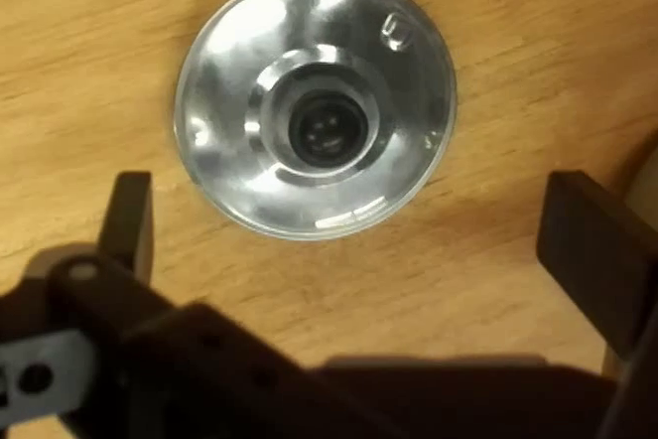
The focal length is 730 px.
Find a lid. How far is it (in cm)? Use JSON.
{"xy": [314, 91], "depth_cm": 22.8}
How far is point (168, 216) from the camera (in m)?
0.265
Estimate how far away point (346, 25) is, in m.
0.232
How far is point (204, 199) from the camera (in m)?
0.263
